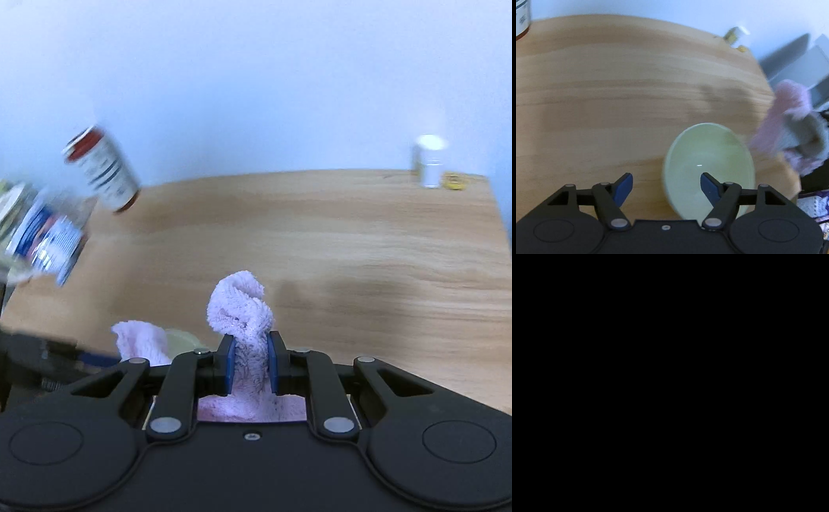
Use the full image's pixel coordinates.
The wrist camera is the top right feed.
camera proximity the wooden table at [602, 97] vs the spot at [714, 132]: the spot at [714, 132]
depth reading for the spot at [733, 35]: 40.2 centimeters
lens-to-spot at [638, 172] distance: 18.8 centimeters
